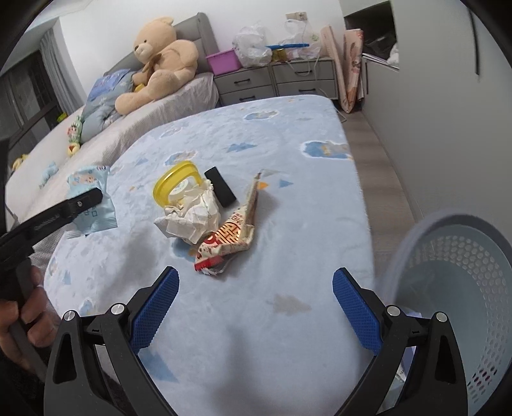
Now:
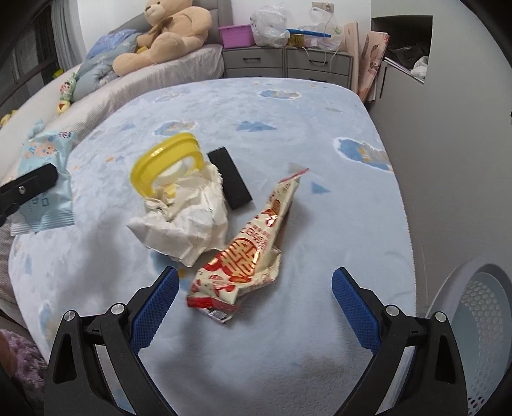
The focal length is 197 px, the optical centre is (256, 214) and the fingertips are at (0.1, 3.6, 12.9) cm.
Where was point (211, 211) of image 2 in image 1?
[206, 207]
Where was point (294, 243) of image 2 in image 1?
[265, 221]
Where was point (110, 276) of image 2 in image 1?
[143, 266]
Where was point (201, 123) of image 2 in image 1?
[200, 151]
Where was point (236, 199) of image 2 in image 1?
[224, 199]
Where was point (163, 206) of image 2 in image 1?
[177, 210]
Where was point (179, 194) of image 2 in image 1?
[186, 200]
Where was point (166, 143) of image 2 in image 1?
[174, 169]
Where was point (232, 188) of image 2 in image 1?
[221, 192]
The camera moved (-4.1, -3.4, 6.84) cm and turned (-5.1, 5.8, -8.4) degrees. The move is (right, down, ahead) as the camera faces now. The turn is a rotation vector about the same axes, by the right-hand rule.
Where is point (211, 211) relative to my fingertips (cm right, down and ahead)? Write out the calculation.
Same point in image 1: (206, 207)
Lens distortion: small
With the camera's turn undone = (206, 207) rotated by (5.1, -5.8, 8.4) degrees = (187, 180)
Shift in y = 180 - 211 = -31 px
Pixels from centre = 180 - 214 = -34 px
Depth = (focal length * move down - pixels from centre * move ahead) / shift = (197 * (-3.4) - (-34) * 6.84) / (-31) = (-669.8 - (-232.56)) / (-31) = -437.24 / (-31) = 14.1 cm
Right of the camera = (x - centre x) * depth / focal length = (211 - 256) * 14.1 / 197 = -3.2 cm
Down from the camera = (y - centre y) * depth / focal length = (211 - 214) * 14.1 / 197 = -0.2 cm
Offset = (right, down, depth) - fingertips = (-3.2, -0.2, 14.1) - (0.1, 3.6, 12.9) = (-3.3, -3.8, 1.2) cm
Would the fingertips close on that exact spot? no
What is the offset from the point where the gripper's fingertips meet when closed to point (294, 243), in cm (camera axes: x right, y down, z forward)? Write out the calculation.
Same point in image 1: (265, 221)
Lens distortion: small
With the camera's turn undone = (265, 221) rotated by (5.1, -5.8, 8.4) degrees = (245, 203)
Shift in x = 245 - 294 = -49 px
Pixels from centre = 245 - 256 = -11 px
Depth = (focal length * move right - pixels from centre * move ahead) / shift = (197 * (-4.1) - (-11) * 6.84) / (-49) = (-807.7 - (-75.24)) / (-49) = -732.46 / (-49) = 14.9 cm
Right of the camera = (x - centre x) * depth / focal length = (294 - 256) * 14.9 / 197 = 2.9 cm
Down from the camera = (y - centre y) * depth / focal length = (243 - 214) * 14.9 / 197 = 2.2 cm
Offset = (right, down, depth) - fingertips = (2.9, 2.2, 14.9) - (0.1, 3.6, 12.9) = (2.8, -1.4, 2.0) cm
Would the fingertips close on that exact spot? no
